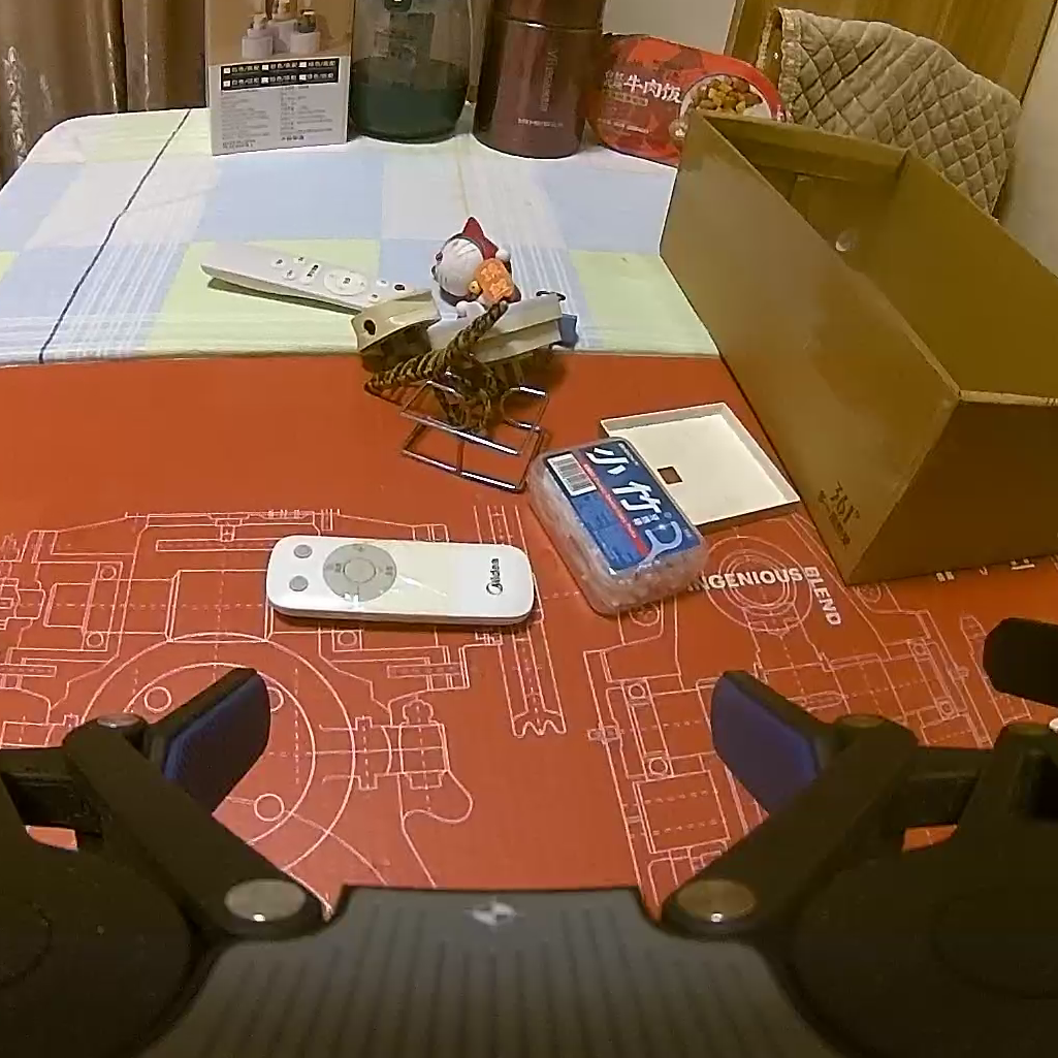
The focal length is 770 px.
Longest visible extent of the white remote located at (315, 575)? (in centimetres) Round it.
Tip to tip, the white remote located at (315, 575) measures about 12 centimeters.
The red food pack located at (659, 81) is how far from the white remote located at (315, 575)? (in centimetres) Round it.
The actual distance between the white remote located at (315, 575) and the red food pack located at (659, 81) is close to 63 centimeters.
